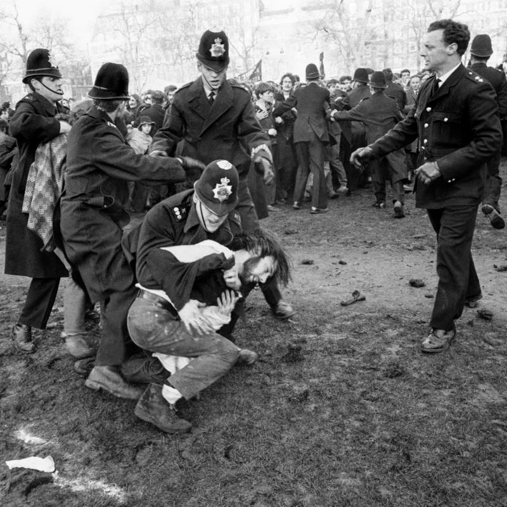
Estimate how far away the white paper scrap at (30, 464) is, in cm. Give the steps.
Opposite edges: (6, 465), (55, 463)
Physical span ≈ 27.4 cm
Span in the image = √((55 − 6)² + (465 − 463)²) = 49 px
Focal length ≈ 550 px
Depth = focal length × physical span / span in the image = 550 × 27.4 / 49 = 307.6 cm
